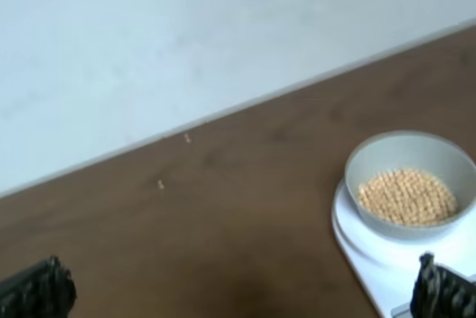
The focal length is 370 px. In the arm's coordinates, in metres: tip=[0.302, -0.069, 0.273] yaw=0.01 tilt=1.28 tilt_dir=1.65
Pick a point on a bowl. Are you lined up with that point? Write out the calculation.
Bowl: pixel (397, 150)
Spot straight below the gripper: below the image
Offset right in the image ~ 0.122 m
Offset up in the image ~ 0.245 m
Image right, in the arm's axes = (cos(yaw), sin(yaw)) = (cos(0.01), sin(0.01)) = (1.000, 0.010)
Image up, in the arm's axes = (-sin(yaw), cos(yaw)) = (-0.010, 1.000)
Move = offset right * image right + offset up * image up = 0.122 * (1.000, 0.010) + 0.245 * (-0.010, 1.000) = (0.120, 0.246) m
Target = tip + move = (0.302, -0.069) + (0.120, 0.246) = (0.422, 0.177) m
Distance to move = sqrt(0.120**2 + 0.246**2) = 0.274 m
Lined up (within 0.02 m)? 0.274 >= 0.02, so no
